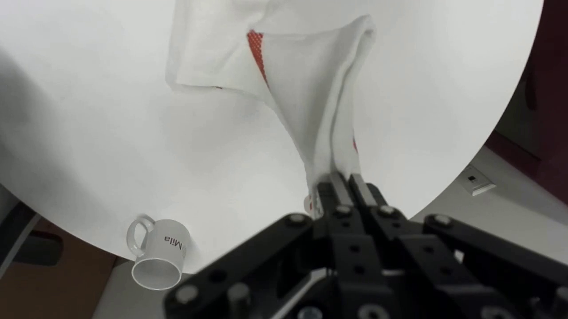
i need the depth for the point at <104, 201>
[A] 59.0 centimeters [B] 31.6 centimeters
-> A
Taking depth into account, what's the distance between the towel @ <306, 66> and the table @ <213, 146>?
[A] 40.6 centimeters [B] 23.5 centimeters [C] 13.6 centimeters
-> A
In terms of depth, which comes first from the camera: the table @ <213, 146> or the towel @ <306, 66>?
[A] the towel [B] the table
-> A
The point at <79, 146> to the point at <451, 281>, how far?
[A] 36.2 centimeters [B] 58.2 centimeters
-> B
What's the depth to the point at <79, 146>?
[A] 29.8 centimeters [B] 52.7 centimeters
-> B
